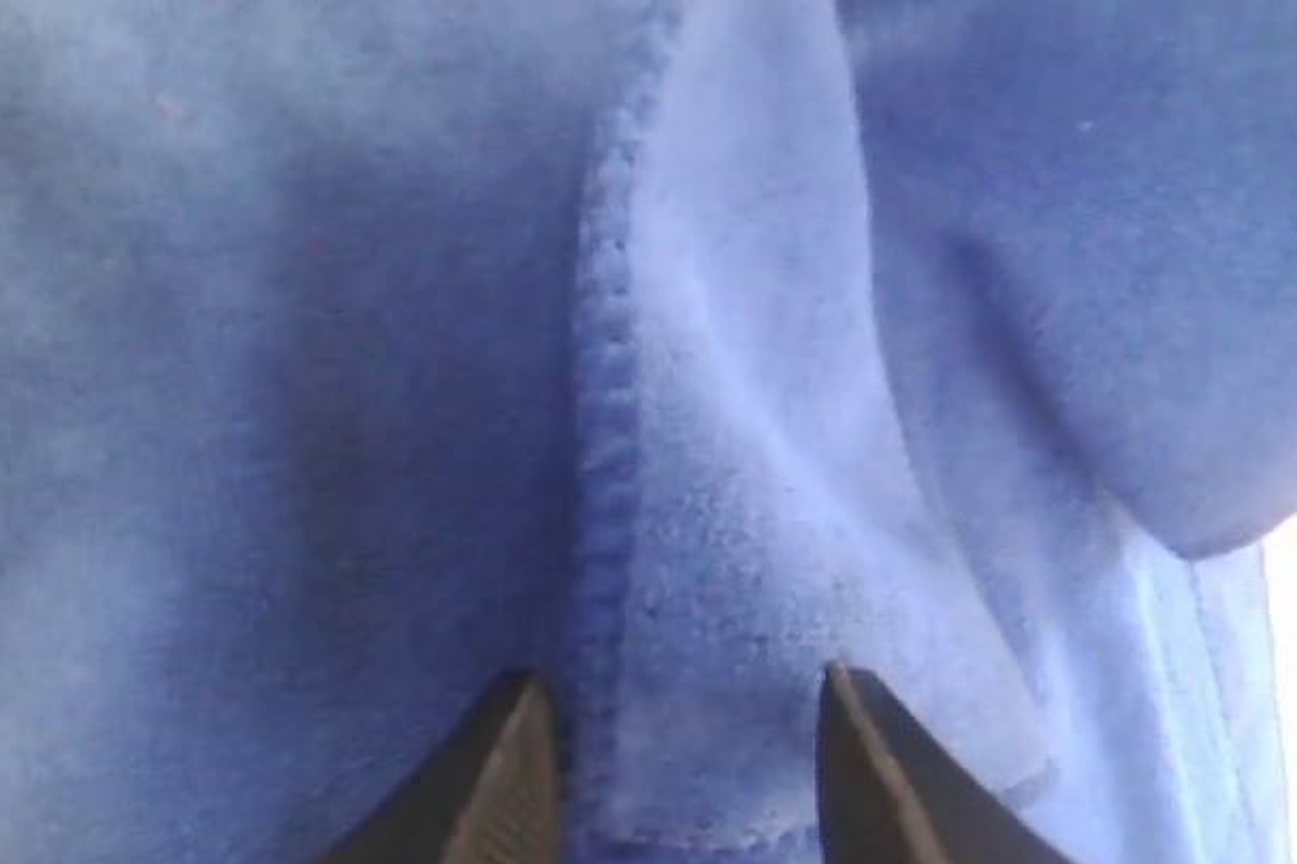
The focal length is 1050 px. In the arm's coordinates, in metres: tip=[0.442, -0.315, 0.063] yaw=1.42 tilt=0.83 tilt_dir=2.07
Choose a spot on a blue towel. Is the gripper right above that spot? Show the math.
Blue towel: at (911, 342)
Spot straight below the gripper: (673, 742)
Gap right in the image ≈ 0.073 m
Gap up in the image ≈ 0.061 m
Image right, in the arm's axes = (cos(yaw), sin(yaw)) = (cos(1.42), sin(1.42)) = (0.150, 0.989)
Image up, in the arm's axes = (-sin(yaw), cos(yaw)) = (-0.989, 0.150)
Move = gap right × image right + gap up × image up = 0.073 × (0.150, 0.989) + 0.061 × (-0.989, 0.150) = (-0.049, 0.081) m
New position = tip + move = (0.442, -0.315) + (-0.049, 0.081) = (0.393, -0.234) m
Distance to move = √((-0.049)² + 0.081²) = 0.095 m
Lined up (within 0.02 m)? 0.095 ≥ 0.02, so no
